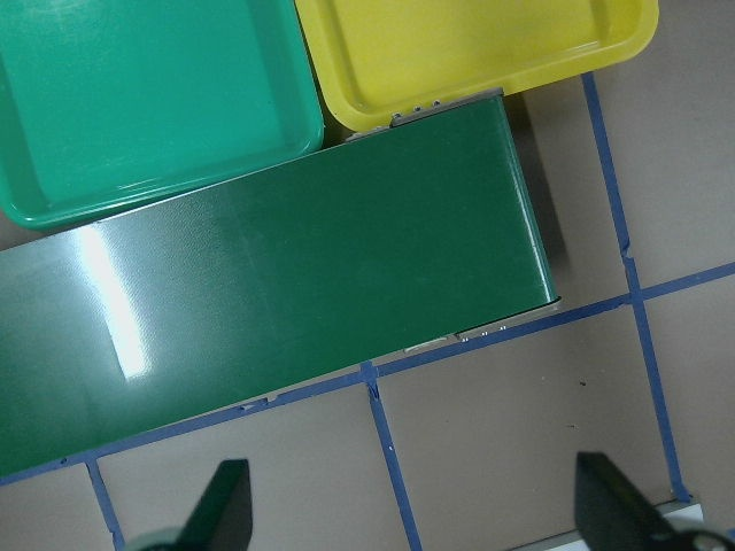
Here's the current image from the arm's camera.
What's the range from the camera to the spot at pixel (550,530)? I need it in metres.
0.475
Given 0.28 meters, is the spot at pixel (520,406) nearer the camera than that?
No
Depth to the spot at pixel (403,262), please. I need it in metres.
0.371
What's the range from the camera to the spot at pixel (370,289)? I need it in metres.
0.371
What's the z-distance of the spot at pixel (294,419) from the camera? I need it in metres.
0.453
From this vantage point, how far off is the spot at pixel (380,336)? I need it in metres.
0.374
